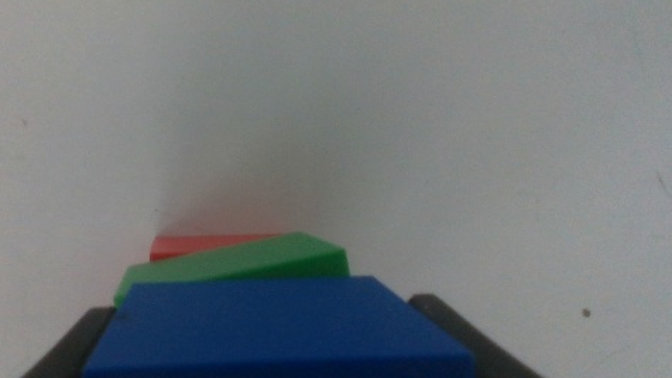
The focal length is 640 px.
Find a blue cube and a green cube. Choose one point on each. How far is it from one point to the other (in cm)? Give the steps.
Blue cube: pixel (288, 360), depth ≈ 9.6 cm
Green cube: pixel (295, 254), depth ≈ 21.4 cm
Offset across the image ≈ 0.9 cm
Depth offset = 21.4 - 9.6 = 11.8 cm
Distance = √(offset across the image² + depth offset²) = √(0.9² + 11.8²) = 11.8 cm
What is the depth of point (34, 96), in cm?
22.0
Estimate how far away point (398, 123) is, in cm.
23.5
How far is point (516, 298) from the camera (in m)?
0.24
